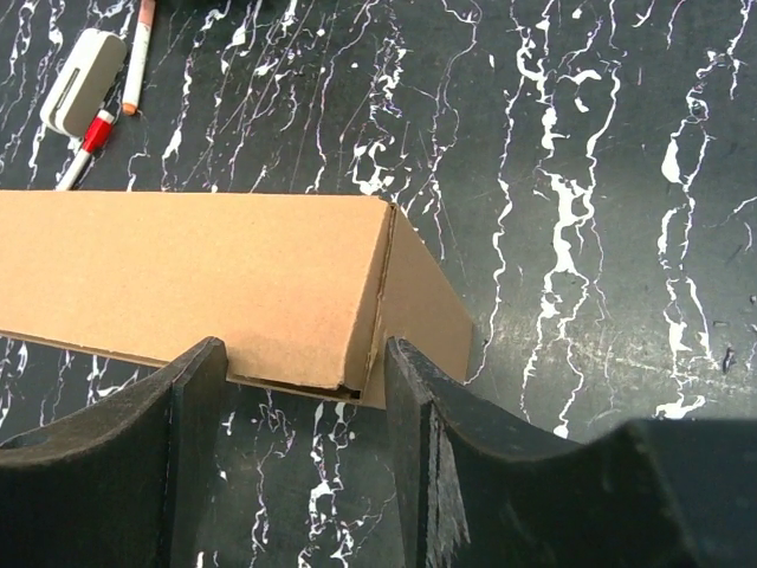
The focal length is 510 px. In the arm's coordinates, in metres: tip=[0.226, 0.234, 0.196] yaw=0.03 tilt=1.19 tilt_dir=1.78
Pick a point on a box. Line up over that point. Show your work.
Box: at (159, 278)
Going straight down, the gripper lands at: (302, 350)
Offset right in the image ≈ -0.052 m
Offset up in the image ≈ 0.028 m
Image right, in the arm's axes = (cos(yaw), sin(yaw)) = (cos(0.03), sin(0.03)) = (1.000, 0.030)
Image up, in the arm's axes = (-sin(yaw), cos(yaw)) = (-0.030, 1.000)
Move = offset right × image right + offset up × image up = -0.052 × (1.000, 0.030) + 0.028 × (-0.030, 1.000) = (-0.053, 0.026) m
New position = tip + move = (0.226, 0.234) + (-0.053, 0.026) = (0.173, 0.260) m
Length of the move = √((-0.053)² + 0.026²) = 0.059 m
Lined up to begin with (within 0.02 m)? 0.059 ≥ 0.02, so no
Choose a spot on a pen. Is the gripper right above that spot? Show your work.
Pen: at (141, 53)
Going straight down, the gripper lands at: (302, 350)
Offset right in the image ≈ -0.250 m
Offset up in the image ≈ 0.320 m
Image right, in the arm's axes = (cos(yaw), sin(yaw)) = (cos(0.03), sin(0.03)) = (1.000, 0.030)
Image up, in the arm's axes = (-sin(yaw), cos(yaw)) = (-0.030, 1.000)
Move = offset right × image right + offset up × image up = -0.250 × (1.000, 0.030) + 0.320 × (-0.030, 1.000) = (-0.260, 0.312) m
New position = tip + move = (0.226, 0.234) + (-0.260, 0.312) = (-0.034, 0.546) m
Length of the move = √((-0.260)² + 0.312²) = 0.406 m
Lined up (within 0.02 m)? 0.406 ≥ 0.02, so no
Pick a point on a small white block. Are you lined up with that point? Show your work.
Small white block: at (82, 81)
Going straight down, the gripper lands at: (302, 350)
Offset right in the image ≈ -0.296 m
Offset up in the image ≈ 0.290 m
Image right, in the arm's axes = (cos(yaw), sin(yaw)) = (cos(0.03), sin(0.03)) = (1.000, 0.030)
Image up, in the arm's axes = (-sin(yaw), cos(yaw)) = (-0.030, 1.000)
Move = offset right × image right + offset up × image up = -0.296 × (1.000, 0.030) + 0.290 × (-0.030, 1.000) = (-0.305, 0.281) m
New position = tip + move = (0.226, 0.234) + (-0.305, 0.281) = (-0.079, 0.515) m
Length of the move = √((-0.305)² + 0.281²) = 0.415 m
Lined up (within 0.02 m)? 0.415 ≥ 0.02, so no
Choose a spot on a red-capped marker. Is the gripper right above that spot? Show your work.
Red-capped marker: at (91, 144)
Going straight down, the gripper lands at: (302, 350)
Offset right in the image ≈ -0.298 m
Offset up in the image ≈ 0.235 m
Image right, in the arm's axes = (cos(yaw), sin(yaw)) = (cos(0.03), sin(0.03)) = (1.000, 0.030)
Image up, in the arm's axes = (-sin(yaw), cos(yaw)) = (-0.030, 1.000)
Move = offset right × image right + offset up × image up = -0.298 × (1.000, 0.030) + 0.235 × (-0.030, 1.000) = (-0.305, 0.226) m
New position = tip + move = (0.226, 0.234) + (-0.305, 0.226) = (-0.079, 0.460) m
Length of the move = √((-0.305)² + 0.226²) = 0.380 m
Lined up (within 0.02 m)? 0.380 ≥ 0.02, so no
